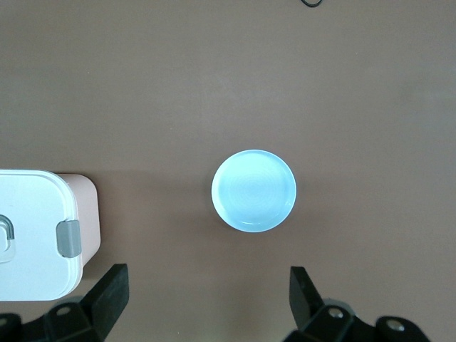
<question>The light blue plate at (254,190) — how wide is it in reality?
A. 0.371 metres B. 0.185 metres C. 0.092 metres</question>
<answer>B</answer>
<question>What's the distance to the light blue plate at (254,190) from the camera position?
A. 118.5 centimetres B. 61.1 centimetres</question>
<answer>B</answer>
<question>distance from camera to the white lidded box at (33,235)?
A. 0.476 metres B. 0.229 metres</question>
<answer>A</answer>
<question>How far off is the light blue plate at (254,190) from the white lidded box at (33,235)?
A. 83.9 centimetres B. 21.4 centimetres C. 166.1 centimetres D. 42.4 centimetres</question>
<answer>D</answer>
